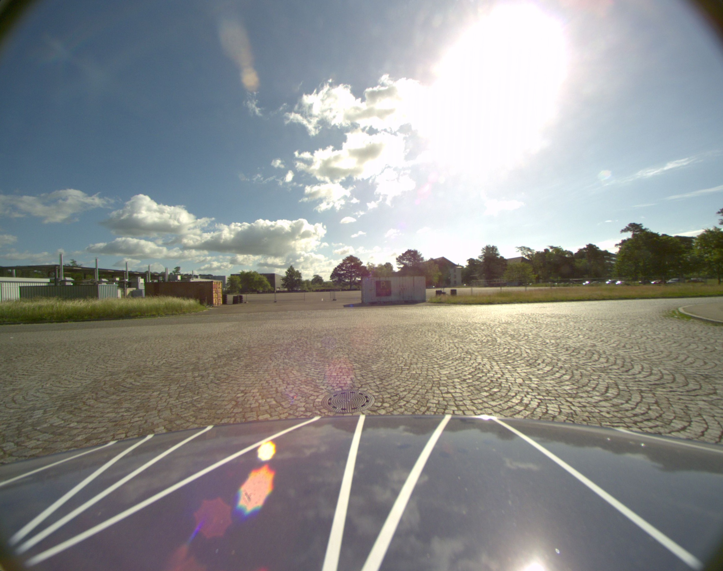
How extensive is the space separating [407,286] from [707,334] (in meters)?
17.9

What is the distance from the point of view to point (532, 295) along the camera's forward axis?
1000 inches

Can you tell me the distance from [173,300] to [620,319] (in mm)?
28193

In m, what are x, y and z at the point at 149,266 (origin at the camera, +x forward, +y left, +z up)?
(68.79, 57.71, 5.88)

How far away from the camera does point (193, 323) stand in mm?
13466

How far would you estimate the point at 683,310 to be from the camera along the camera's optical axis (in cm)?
1410

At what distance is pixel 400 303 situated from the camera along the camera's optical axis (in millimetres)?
24546

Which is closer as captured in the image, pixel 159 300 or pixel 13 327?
pixel 13 327

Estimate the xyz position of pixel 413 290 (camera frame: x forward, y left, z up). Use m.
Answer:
(24.70, -4.90, -0.20)

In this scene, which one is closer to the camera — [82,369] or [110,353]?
[82,369]

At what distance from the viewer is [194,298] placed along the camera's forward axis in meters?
24.9

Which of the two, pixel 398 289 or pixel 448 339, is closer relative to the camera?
pixel 448 339

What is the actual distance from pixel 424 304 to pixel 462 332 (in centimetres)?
1378

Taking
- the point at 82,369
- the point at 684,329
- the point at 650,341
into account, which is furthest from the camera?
the point at 684,329

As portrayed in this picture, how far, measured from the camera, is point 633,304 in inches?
746

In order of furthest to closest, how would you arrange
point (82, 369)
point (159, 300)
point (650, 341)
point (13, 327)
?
point (159, 300)
point (13, 327)
point (650, 341)
point (82, 369)

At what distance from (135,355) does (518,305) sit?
23.1m

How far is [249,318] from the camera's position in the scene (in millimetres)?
15399

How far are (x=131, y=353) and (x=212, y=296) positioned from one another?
783 inches

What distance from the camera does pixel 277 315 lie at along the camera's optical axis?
16.6 m

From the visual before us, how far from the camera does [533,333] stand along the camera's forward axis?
28.0 ft

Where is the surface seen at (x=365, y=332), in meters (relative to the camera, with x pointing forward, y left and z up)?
(9.40, -0.09, -1.62)

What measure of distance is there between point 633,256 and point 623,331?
69139 mm
